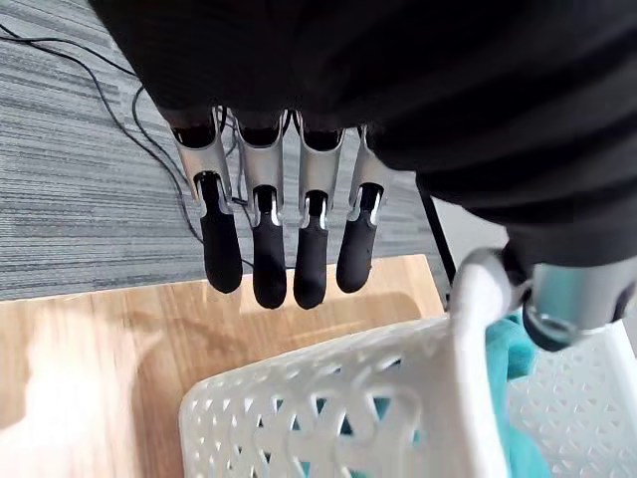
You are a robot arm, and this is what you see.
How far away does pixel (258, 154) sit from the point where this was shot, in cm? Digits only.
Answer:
12.3
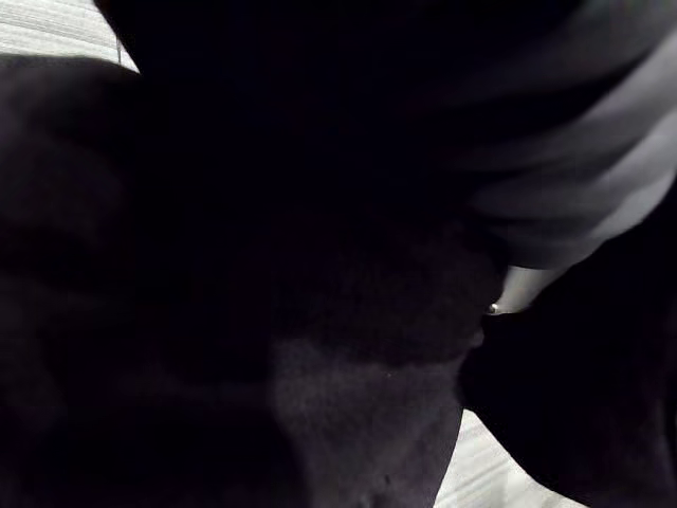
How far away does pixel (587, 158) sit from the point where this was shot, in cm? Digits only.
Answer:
7.5
